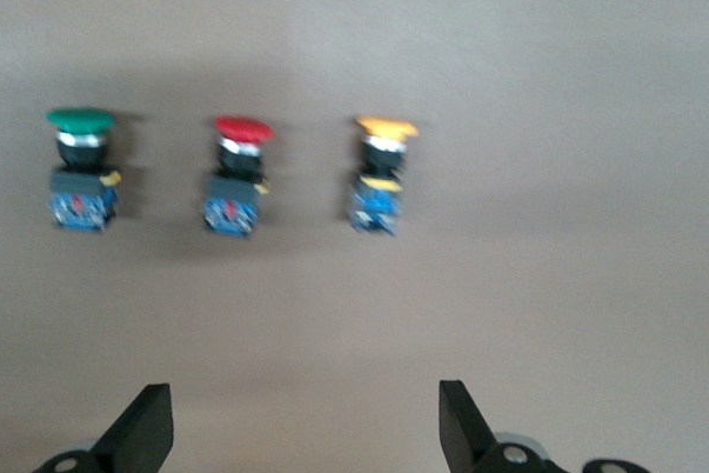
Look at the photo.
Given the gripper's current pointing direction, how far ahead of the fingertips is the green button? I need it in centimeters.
13.5
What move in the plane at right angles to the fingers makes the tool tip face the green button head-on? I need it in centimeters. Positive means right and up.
-15.1, 10.9
